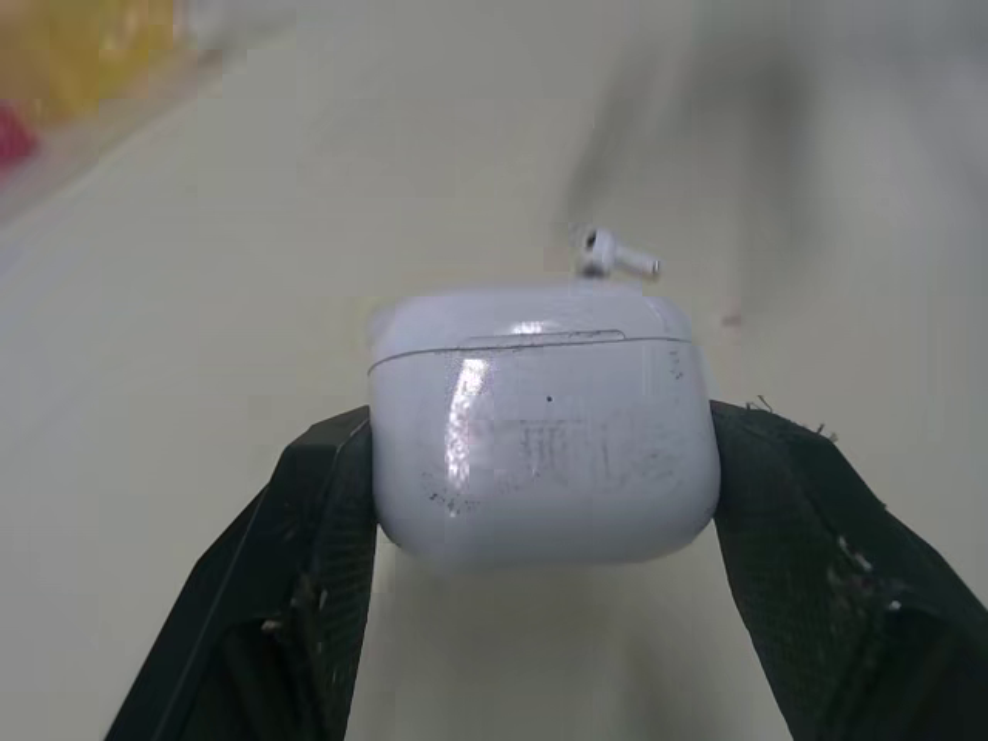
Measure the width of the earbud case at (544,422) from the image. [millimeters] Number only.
50
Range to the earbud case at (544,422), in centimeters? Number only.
8.3
